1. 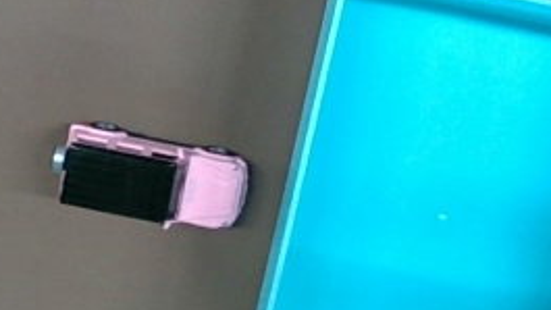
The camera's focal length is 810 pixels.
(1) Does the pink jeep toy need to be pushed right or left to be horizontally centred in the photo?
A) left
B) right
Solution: B) right
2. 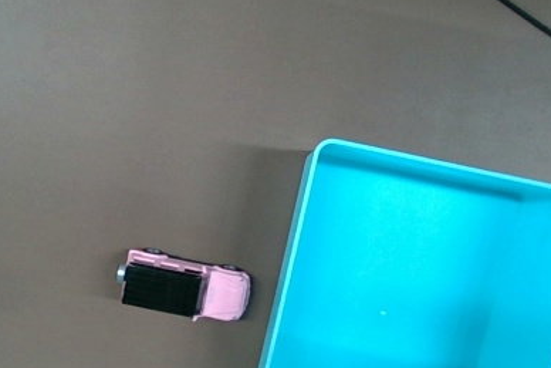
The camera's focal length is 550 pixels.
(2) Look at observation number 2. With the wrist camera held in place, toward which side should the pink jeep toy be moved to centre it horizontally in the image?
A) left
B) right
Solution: B) right
